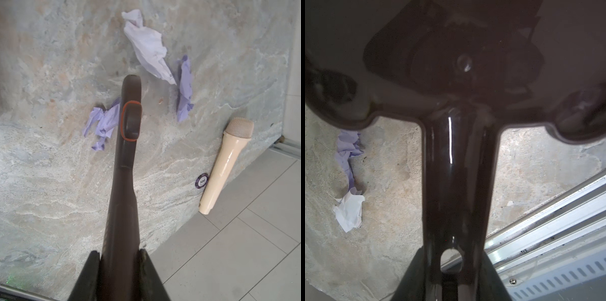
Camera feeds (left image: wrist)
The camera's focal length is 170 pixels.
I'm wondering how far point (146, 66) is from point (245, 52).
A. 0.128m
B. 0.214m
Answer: B
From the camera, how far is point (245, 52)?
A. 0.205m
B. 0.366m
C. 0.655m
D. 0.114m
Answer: B
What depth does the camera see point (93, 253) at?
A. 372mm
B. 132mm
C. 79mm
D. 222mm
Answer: C
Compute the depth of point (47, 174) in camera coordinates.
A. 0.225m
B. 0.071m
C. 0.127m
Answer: A
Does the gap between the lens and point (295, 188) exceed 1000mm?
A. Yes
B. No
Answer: B
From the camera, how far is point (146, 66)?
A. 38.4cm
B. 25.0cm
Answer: B
